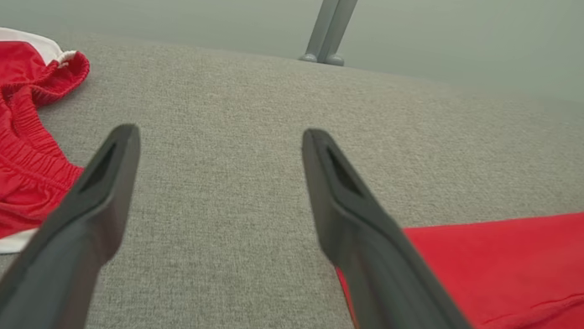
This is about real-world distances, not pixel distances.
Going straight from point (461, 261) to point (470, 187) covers 0.090 meters.
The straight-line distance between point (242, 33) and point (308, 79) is 0.342 meters.
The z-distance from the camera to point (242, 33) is 0.722 meters.
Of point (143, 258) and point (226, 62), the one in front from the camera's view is point (143, 258).
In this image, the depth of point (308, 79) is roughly 0.432 meters.
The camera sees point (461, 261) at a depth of 0.288 meters.
